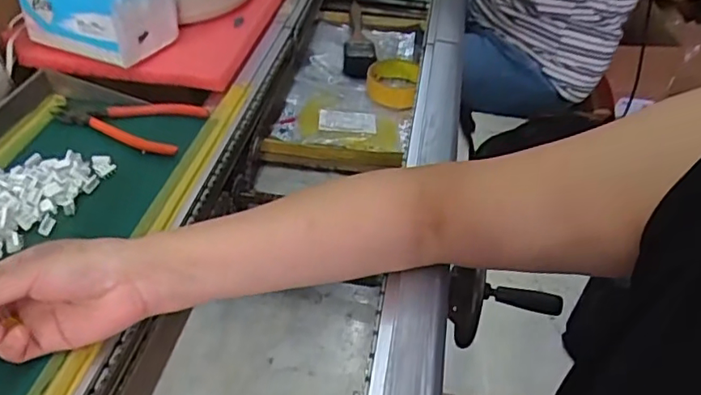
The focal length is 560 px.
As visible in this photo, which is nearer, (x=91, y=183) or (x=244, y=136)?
(x=91, y=183)

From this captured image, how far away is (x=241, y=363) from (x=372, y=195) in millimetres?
213

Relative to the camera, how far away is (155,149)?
51.5 centimetres

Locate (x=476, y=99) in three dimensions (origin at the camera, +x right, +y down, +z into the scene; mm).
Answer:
(210, -163, 931)

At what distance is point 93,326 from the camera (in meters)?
0.366

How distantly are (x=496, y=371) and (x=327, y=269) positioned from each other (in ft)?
1.064

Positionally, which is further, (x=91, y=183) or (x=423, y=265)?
(x=91, y=183)

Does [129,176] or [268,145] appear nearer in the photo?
[129,176]

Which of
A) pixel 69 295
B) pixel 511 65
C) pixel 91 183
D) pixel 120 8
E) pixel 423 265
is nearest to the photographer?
pixel 69 295

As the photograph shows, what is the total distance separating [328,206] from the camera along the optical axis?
1.317ft

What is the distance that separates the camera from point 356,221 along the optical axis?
1.312ft

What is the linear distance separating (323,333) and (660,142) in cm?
34.5

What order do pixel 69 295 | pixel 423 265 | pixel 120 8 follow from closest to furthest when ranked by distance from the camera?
1. pixel 69 295
2. pixel 423 265
3. pixel 120 8

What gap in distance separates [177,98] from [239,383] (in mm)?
301

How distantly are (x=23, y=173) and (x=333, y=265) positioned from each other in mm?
288

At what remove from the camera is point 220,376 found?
0.489m

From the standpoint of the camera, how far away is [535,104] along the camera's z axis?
986mm

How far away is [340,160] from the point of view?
0.680 m

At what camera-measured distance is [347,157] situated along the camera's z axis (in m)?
0.678

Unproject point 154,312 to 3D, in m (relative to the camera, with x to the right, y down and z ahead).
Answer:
(-0.131, 0.076, 0.371)

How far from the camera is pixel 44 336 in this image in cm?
36.8

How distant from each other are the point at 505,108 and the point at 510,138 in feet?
0.269

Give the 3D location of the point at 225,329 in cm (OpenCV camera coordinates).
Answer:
(-11.7, 12.3, 52.0)
